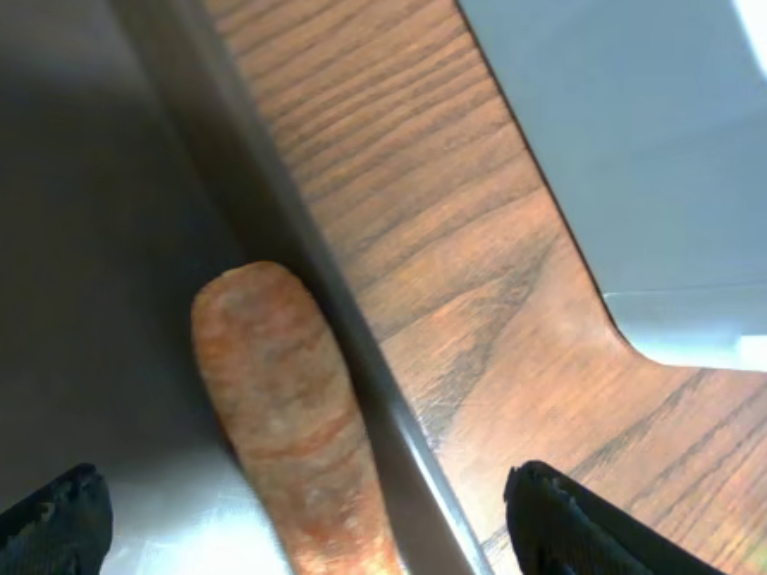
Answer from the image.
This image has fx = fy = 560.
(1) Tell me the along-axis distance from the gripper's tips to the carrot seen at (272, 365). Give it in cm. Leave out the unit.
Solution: 1.6
